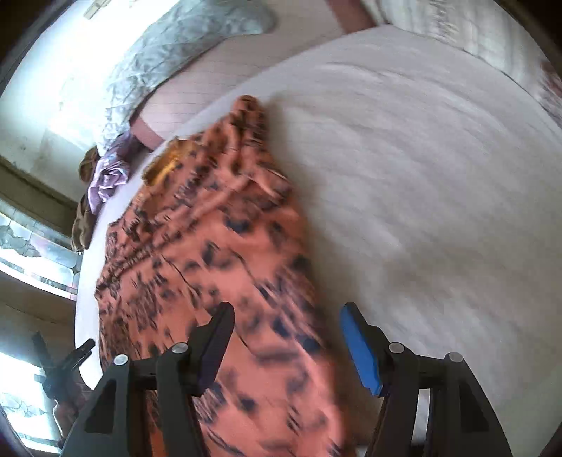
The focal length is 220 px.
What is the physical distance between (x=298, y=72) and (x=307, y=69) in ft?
0.058

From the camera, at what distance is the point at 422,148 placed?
0.135m

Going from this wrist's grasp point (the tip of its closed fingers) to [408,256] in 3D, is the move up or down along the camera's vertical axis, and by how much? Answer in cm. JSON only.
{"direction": "up", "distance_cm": 3.1}

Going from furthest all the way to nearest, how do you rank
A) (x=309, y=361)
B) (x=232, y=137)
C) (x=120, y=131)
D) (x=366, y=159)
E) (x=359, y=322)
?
(x=120, y=131) → (x=232, y=137) → (x=366, y=159) → (x=309, y=361) → (x=359, y=322)

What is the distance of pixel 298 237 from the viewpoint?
0.505 ft

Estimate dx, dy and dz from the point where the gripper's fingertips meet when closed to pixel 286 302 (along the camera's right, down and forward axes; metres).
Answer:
(-0.001, -0.001, 0.007)

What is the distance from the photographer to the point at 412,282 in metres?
0.109

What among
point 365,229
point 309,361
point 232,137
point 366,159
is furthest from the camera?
point 232,137

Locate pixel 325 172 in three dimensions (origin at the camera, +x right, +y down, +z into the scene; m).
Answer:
(0.033, -0.062, 0.170)

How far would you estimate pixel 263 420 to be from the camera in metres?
0.110

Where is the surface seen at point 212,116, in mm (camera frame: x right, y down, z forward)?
(-152, -271, 371)

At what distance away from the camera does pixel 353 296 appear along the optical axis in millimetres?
122

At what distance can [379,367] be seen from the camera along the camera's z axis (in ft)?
0.198

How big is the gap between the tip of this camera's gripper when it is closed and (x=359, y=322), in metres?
0.054

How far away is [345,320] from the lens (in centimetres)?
9.4

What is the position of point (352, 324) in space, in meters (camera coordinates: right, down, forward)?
(0.029, 0.034, 0.086)

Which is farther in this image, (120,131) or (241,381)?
(120,131)

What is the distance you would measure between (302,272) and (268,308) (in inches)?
1.31

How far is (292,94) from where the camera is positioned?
25.7 cm

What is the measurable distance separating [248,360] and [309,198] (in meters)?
0.129

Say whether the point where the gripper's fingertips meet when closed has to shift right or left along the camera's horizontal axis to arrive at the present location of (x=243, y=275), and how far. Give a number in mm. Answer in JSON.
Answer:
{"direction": "left", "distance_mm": 33}

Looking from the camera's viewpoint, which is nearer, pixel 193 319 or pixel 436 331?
pixel 436 331

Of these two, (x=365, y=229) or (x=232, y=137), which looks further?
(x=232, y=137)

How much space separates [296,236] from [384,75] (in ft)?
0.817

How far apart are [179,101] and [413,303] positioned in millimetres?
680

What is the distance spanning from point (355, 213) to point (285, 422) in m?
0.148

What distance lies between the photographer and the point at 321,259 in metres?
0.141
